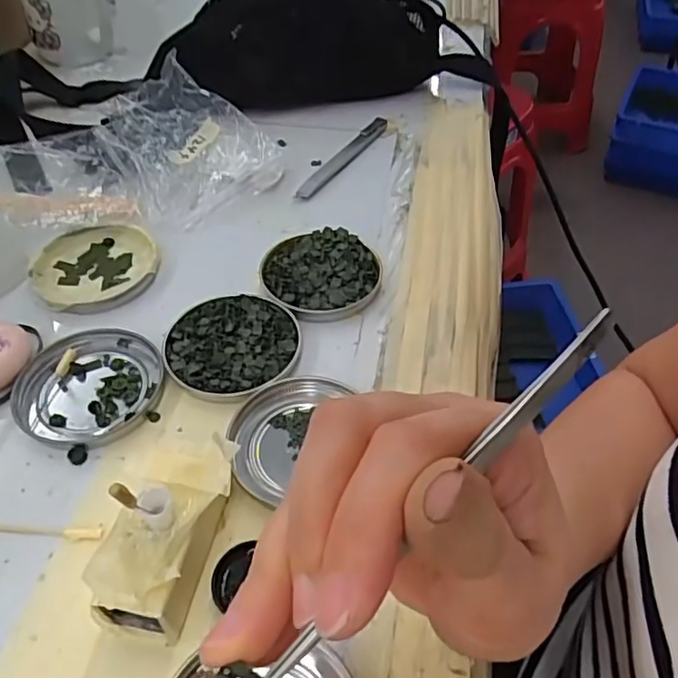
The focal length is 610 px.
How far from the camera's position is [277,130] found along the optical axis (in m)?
0.544

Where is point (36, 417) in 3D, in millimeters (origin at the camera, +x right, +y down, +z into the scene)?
(-167, 43, 342)

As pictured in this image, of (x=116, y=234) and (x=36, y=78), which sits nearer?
(x=116, y=234)

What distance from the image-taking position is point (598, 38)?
5.713ft

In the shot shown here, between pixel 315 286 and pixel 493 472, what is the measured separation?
0.260 m

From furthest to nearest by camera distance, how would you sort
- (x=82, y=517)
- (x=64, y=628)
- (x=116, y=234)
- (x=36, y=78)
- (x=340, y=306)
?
(x=36, y=78)
(x=116, y=234)
(x=340, y=306)
(x=82, y=517)
(x=64, y=628)

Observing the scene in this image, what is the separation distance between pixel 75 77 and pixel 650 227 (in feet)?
5.545

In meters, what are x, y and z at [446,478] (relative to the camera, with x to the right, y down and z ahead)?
(0.022, 0.029, 0.126)

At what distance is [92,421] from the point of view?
33.6cm

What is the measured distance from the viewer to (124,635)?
0.857 ft

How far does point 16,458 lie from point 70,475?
1.20 inches

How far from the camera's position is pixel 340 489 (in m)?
0.143

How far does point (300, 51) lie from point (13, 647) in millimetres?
517

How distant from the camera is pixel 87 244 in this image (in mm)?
434

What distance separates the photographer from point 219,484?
273 mm

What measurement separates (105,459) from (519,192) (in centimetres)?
116.1

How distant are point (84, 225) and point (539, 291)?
101.4 centimetres

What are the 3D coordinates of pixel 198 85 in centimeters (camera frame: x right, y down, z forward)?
(-11.0, -19.8, 48.4)

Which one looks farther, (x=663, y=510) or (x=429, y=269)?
(x=429, y=269)

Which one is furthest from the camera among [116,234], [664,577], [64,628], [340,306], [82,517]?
[116,234]

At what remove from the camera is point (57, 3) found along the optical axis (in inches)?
22.99

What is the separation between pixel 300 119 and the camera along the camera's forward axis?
1.828 ft

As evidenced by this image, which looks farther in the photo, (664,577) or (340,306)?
(340,306)
